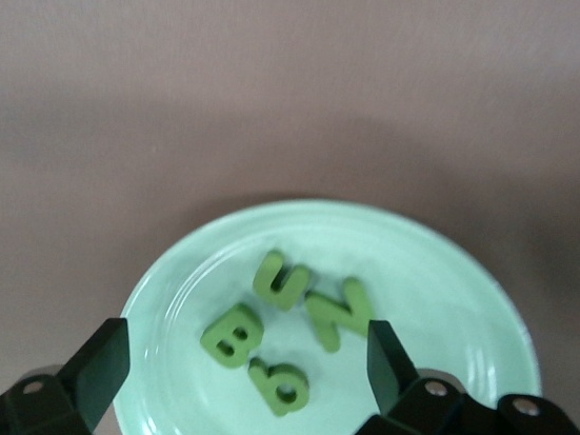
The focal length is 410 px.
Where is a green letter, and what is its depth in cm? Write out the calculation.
Location: (230, 339)
Edge pixels: (213, 358), (256, 315)
Span in pixels = √((256 − 213)² + (358 − 315)²) = 61 px
Actual span ≈ 3.2 cm
Distance from the camera = focal length × actual span / span in pixels = 410 × 3.2 / 61 = 21.5 cm
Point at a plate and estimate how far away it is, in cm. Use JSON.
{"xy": [456, 323], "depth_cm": 19.1}
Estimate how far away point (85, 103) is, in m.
0.198
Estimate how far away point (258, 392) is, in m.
0.217
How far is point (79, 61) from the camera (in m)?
0.194
